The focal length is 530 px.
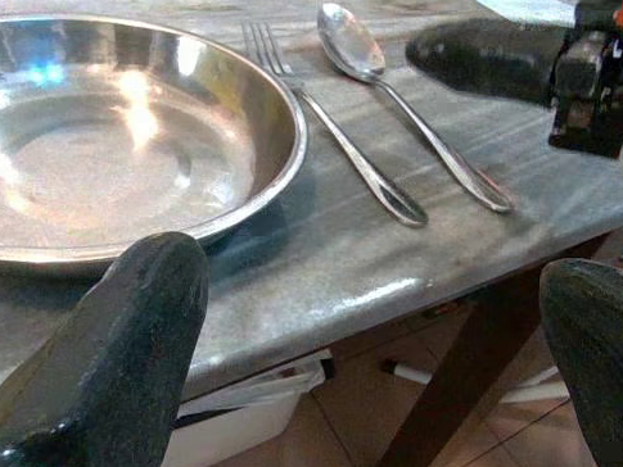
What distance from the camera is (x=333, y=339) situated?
196mm

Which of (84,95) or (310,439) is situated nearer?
(84,95)

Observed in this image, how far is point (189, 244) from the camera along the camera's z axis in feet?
0.31

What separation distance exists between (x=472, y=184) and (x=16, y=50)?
217 mm

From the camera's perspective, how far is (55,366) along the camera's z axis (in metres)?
0.06

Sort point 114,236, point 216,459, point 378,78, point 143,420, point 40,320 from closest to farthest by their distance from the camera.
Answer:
point 143,420, point 40,320, point 114,236, point 378,78, point 216,459

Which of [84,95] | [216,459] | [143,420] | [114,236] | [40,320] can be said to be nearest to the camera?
[143,420]

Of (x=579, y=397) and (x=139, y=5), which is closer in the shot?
(x=579, y=397)

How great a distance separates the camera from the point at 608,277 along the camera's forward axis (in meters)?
0.08

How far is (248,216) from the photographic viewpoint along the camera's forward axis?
0.17 m

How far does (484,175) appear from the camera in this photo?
27.1 centimetres

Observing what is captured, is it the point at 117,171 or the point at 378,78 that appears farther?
the point at 378,78

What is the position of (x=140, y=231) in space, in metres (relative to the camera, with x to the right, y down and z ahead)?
(-0.064, -0.001, 0.200)

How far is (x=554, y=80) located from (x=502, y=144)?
0.372 feet

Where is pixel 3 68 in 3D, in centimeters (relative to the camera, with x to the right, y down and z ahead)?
(-13.0, -7.0, 22.7)

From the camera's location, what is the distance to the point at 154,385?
0.08 metres

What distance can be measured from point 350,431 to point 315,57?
0.73m

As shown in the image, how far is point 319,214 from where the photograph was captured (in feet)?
0.73

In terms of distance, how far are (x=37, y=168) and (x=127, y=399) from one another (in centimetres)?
17.5

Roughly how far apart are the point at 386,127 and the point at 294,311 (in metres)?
0.14

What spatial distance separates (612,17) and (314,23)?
24.3cm

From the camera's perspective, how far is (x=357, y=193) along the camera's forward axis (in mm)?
240

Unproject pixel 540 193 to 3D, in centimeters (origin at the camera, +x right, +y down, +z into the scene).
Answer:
(12.0, -2.1, 26.8)
